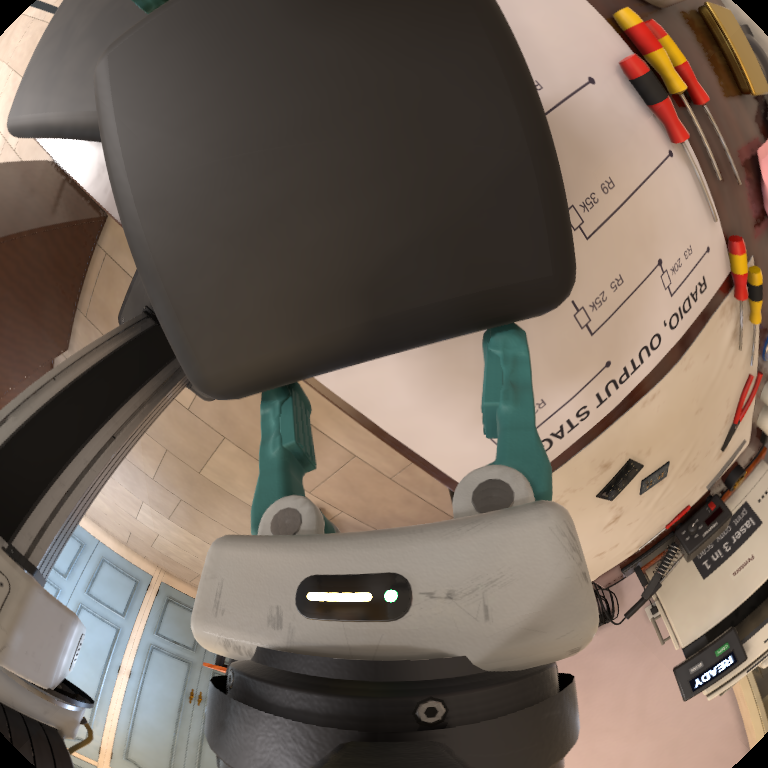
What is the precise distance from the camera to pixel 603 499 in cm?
29.3

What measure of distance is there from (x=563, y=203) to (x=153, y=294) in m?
0.131

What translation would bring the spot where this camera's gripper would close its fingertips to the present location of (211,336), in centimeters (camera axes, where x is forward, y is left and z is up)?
(-3.7, 5.6, 0.8)

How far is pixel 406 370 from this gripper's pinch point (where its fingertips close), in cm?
8.2

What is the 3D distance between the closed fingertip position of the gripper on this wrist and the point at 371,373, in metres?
0.082

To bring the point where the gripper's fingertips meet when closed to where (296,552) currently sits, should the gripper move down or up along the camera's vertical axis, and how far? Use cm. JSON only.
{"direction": "down", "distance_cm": 3.6}

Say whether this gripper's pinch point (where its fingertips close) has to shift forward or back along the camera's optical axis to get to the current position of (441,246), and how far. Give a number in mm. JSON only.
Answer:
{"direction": "back", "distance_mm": 47}

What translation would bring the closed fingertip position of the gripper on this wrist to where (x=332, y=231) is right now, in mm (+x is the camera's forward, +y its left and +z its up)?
(-49, 16, 33)

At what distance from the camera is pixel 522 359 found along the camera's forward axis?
9.3 cm

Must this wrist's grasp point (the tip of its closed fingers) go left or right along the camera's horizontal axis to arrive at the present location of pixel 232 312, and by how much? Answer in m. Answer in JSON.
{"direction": "left", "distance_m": 0.047}

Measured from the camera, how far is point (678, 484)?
0.307 metres

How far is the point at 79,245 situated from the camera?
64.4 cm

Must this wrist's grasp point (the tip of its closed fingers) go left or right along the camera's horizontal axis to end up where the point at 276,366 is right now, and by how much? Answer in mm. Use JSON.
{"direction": "left", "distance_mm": 36}

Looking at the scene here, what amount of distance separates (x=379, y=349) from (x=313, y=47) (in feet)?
0.308

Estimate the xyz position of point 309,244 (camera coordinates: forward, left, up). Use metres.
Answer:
(0.075, 0.020, 0.037)

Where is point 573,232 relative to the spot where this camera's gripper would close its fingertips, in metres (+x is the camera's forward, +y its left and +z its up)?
(0.036, -0.119, 0.091)

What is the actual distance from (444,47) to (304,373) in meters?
0.109

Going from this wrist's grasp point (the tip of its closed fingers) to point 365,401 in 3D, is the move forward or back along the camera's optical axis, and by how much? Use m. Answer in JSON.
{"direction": "forward", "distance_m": 0.092}

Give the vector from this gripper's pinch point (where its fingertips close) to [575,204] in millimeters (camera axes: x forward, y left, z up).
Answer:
(26, -119, 107)

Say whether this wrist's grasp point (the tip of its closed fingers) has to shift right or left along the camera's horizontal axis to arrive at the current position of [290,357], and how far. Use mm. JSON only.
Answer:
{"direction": "left", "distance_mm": 31}
